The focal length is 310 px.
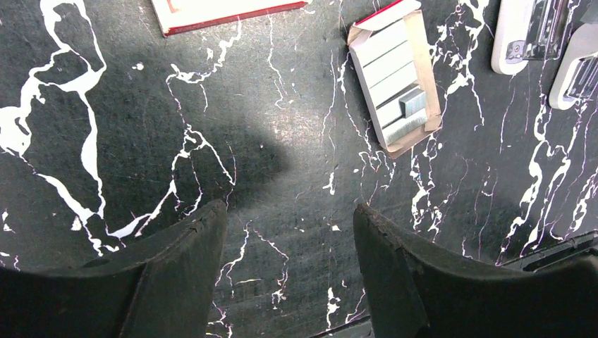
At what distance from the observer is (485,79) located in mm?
218

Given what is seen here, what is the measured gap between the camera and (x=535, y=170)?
281 millimetres

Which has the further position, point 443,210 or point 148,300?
point 443,210

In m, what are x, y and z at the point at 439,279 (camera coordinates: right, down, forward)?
(0.030, 0.022, 0.063)

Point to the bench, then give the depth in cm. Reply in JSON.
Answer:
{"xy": [106, 176], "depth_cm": 14.6}

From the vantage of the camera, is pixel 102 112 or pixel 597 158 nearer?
pixel 102 112

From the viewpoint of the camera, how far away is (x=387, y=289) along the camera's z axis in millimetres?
96

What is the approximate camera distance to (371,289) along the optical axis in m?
0.115

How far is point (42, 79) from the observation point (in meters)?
0.124

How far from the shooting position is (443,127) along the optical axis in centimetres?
21.8

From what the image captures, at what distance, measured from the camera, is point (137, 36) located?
132mm

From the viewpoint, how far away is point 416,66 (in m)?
0.184

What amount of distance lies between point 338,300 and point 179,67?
200 millimetres

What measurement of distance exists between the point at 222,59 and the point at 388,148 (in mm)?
114

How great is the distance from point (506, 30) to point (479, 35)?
0.016 meters

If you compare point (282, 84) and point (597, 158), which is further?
point (597, 158)

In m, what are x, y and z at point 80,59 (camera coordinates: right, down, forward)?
(-0.090, -0.048, 0.127)

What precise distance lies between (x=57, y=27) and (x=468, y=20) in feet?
0.736
